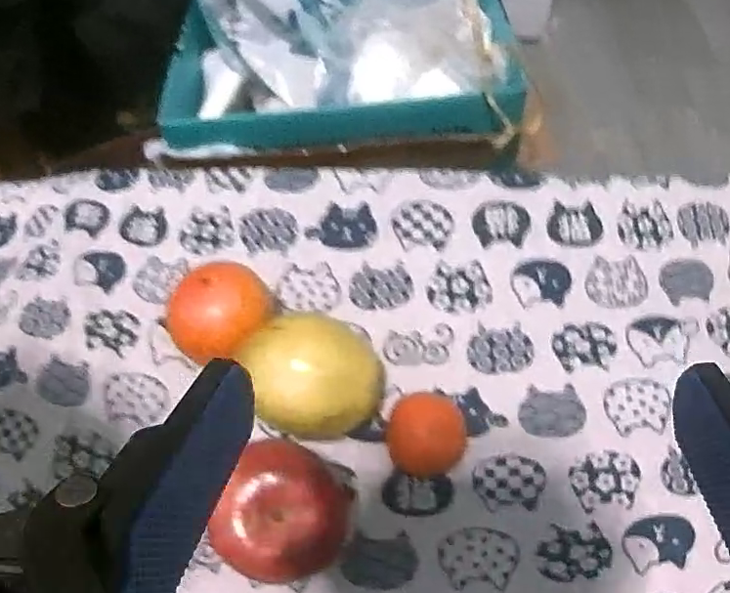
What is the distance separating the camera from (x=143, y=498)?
0.080 metres

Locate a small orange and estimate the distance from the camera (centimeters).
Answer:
[427,432], 30.6 centimeters

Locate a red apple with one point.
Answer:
(280, 510)

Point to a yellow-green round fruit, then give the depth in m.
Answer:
(315, 376), 0.307 m

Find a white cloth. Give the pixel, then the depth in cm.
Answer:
[686,283], 36.6 cm

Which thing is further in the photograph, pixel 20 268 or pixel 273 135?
pixel 273 135

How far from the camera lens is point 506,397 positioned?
0.351 m

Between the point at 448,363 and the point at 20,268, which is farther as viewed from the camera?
the point at 20,268

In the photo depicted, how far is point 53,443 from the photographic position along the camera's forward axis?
336 mm

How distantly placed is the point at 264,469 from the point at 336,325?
9.0cm

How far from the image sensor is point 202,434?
0.100 meters

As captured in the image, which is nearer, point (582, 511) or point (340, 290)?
point (582, 511)

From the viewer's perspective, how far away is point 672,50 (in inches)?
44.38

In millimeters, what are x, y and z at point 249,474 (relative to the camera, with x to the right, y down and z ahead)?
(-56, 84, 273)

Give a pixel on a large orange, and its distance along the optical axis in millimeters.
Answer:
(219, 310), 336 millimeters

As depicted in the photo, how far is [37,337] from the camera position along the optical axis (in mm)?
371

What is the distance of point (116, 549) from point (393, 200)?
0.358 meters

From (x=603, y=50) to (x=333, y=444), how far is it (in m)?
1.122

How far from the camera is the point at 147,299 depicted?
0.398 metres

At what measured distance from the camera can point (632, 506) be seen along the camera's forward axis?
298 millimetres

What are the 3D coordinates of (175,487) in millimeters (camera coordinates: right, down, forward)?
(-30, 30, 88)
